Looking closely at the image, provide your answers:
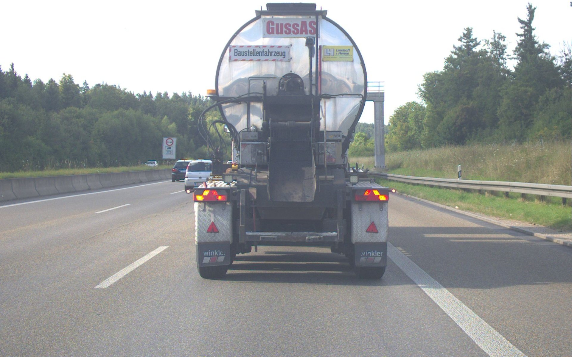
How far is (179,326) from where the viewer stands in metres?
9.43

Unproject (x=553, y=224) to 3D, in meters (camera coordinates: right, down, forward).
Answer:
(6.33, 1.16, 24.00)

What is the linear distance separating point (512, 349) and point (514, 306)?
263 centimetres

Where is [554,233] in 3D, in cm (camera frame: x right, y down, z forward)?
(576, 125, 2175)

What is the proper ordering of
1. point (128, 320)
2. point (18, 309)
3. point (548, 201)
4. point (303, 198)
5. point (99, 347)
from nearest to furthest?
point (99, 347), point (128, 320), point (18, 309), point (303, 198), point (548, 201)

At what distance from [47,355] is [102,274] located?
590 cm

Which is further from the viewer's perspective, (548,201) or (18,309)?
(548,201)

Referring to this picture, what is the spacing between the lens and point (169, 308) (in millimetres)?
10586

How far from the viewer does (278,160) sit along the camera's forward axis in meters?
12.9

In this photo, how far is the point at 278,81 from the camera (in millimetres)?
13135

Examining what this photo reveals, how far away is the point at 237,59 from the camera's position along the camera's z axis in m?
13.2

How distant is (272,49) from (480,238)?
861 centimetres

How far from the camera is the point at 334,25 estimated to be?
13.1m

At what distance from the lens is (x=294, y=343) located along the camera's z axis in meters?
8.58

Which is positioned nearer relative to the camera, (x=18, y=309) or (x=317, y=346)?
(x=317, y=346)

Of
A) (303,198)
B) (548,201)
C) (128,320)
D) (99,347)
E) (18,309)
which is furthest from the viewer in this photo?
(548,201)

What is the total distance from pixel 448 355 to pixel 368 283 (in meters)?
4.55

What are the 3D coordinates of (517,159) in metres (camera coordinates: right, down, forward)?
(11.27, -0.72, 49.31)

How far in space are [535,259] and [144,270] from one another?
6.19 meters

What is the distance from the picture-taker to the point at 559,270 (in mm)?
14551

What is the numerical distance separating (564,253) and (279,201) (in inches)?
264

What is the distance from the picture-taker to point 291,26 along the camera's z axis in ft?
43.1

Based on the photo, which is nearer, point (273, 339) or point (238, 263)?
point (273, 339)
